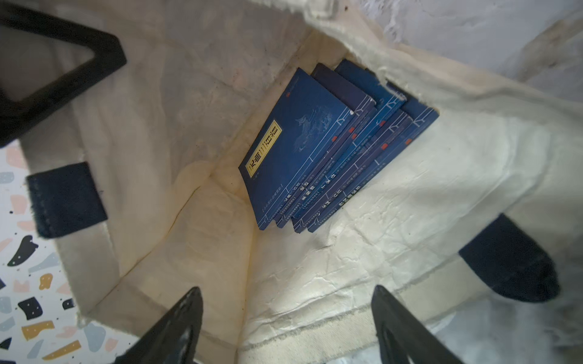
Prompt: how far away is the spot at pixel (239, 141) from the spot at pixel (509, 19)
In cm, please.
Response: 31.7 centimetres

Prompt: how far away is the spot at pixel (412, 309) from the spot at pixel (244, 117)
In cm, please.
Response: 28.0 centimetres

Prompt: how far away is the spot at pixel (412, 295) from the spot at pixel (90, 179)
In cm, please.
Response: 25.8 centimetres

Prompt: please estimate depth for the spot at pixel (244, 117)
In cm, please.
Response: 29.7 centimetres

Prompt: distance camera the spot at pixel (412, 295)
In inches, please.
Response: 6.8 inches

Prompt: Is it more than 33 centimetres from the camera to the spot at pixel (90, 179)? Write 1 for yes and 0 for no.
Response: 0

